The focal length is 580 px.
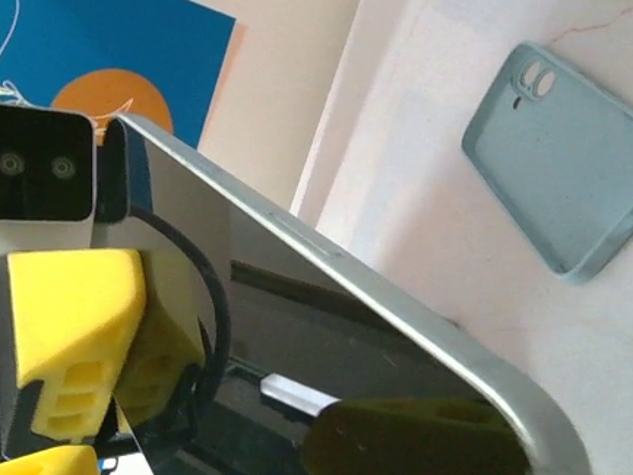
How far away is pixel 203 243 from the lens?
107 mm

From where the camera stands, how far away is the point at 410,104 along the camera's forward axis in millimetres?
495

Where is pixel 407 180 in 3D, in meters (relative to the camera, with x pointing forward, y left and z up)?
(0.459, -0.070, 0.044)

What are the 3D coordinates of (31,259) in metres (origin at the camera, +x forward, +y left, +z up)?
(0.136, 0.070, -0.005)

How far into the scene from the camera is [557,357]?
265 mm

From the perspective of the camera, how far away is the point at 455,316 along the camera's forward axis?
0.35 metres

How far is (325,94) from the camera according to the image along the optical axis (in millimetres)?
800

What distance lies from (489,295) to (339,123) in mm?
376

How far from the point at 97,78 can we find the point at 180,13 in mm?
133

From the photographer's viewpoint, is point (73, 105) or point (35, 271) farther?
point (73, 105)

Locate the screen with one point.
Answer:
(361,386)

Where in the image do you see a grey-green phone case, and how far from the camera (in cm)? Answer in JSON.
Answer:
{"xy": [573, 160], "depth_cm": 29.3}

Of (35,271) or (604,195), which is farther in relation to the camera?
(604,195)

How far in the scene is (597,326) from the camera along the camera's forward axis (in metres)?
0.25

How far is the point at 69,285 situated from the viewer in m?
0.13

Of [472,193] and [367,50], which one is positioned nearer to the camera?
[472,193]

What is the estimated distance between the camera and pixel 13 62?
0.68 meters

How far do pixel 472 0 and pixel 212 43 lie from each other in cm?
39.8

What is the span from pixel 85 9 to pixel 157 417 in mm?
694
